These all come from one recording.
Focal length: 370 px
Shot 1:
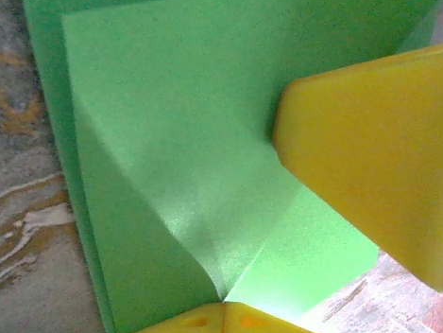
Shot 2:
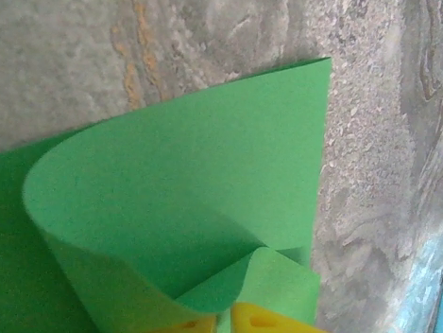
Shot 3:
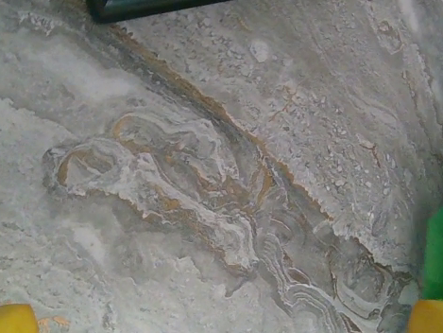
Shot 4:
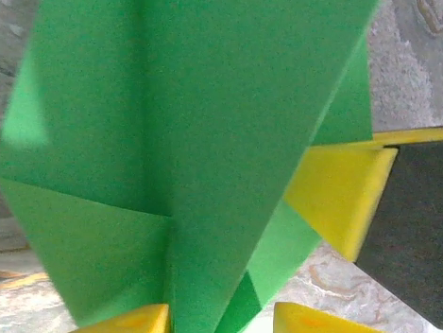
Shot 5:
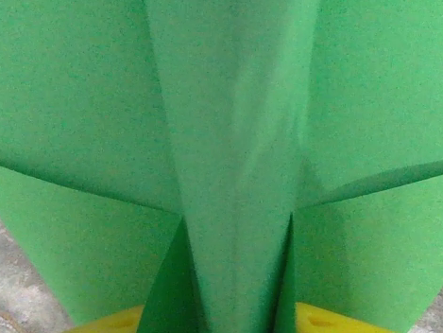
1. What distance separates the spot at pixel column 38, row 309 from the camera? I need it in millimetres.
About 92 mm from the camera.
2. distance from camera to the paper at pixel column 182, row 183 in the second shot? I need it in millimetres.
Somewhere near 72 mm.
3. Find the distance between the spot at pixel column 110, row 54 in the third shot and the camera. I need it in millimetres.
About 147 mm from the camera.
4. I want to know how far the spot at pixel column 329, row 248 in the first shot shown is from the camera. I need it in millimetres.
112 mm from the camera.
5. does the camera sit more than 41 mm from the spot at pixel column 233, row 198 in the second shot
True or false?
True
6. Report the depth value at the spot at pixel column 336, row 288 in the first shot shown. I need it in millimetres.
I'd estimate 126 mm.
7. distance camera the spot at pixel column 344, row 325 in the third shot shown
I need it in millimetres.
Depth: 207 mm.
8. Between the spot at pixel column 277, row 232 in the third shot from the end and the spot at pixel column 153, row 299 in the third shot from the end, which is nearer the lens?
The spot at pixel column 153, row 299 in the third shot from the end is closer to the camera.
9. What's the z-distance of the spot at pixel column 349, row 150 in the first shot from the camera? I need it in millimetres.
About 61 mm.
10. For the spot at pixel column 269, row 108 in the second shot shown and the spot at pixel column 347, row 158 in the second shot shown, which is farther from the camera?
My answer is the spot at pixel column 347, row 158 in the second shot shown.
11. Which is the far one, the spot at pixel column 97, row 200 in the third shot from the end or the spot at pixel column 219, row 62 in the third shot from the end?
The spot at pixel column 219, row 62 in the third shot from the end, by depth.
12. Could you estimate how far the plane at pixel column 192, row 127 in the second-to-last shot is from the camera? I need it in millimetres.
88 mm.
